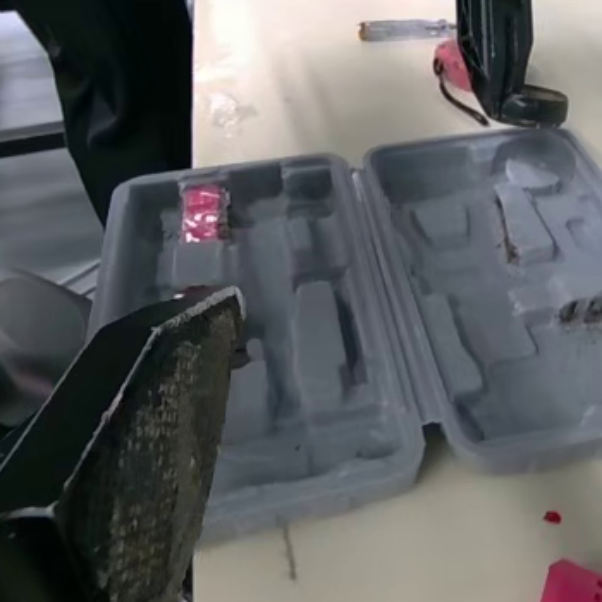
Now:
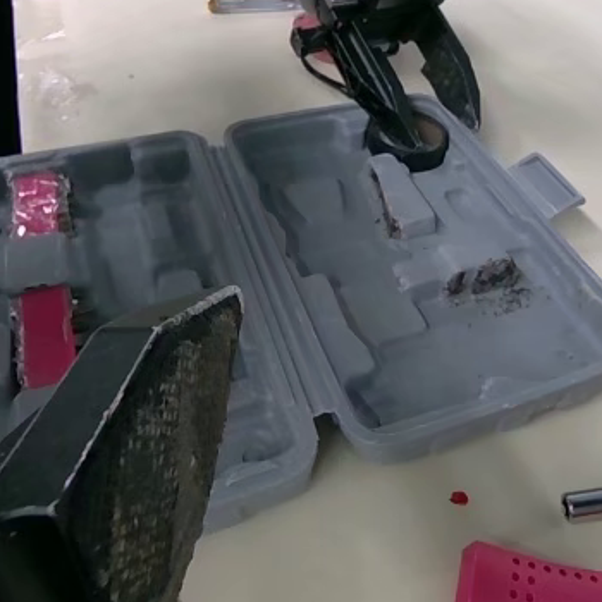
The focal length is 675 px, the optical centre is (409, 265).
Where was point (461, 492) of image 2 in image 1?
[555, 512]
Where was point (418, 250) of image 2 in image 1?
[535, 276]
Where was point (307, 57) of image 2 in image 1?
[445, 84]
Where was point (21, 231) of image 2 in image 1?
[188, 237]
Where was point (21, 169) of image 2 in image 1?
[191, 182]
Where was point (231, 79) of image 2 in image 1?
[374, 104]
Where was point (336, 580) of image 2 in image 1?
[430, 576]
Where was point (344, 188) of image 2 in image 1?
[470, 213]
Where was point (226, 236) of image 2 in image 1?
[358, 252]
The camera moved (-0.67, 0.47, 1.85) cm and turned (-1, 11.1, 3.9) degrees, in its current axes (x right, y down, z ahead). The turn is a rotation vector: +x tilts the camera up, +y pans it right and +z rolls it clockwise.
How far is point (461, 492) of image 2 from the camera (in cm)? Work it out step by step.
In image 1: (555, 512)
Lens distortion: small
Without the rotation = (555, 512) rotated by (1, -11.1, -3.9) degrees = (437, 487)
Disparity in x = 437 - 461 = -24 px
Pixels from centre = 437 - 409 = 28 px
Depth = (focal length * move right - pixels from centre * move ahead) / disparity = (675 * (-0.67) - 28 * 1.85) / (-24) = (-452.25 - 51.8) / (-24) = -504.05 / (-24) = 21.0 cm
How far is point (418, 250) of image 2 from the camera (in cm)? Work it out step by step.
In image 1: (535, 276)
Lens distortion: small
Without the rotation = (535, 276) rotated by (1, -11.1, -3.9) degrees = (403, 260)
Disparity in x = 403 - 418 = -15 px
Pixels from centre = 403 - 409 = -6 px
Depth = (focal length * move right - pixels from centre * move ahead) / disparity = (675 * (-0.67) - (-6) * 1.85) / (-15) = (-452.25 - (-11.1)) / (-15) = -441.15 / (-15) = 29.4 cm
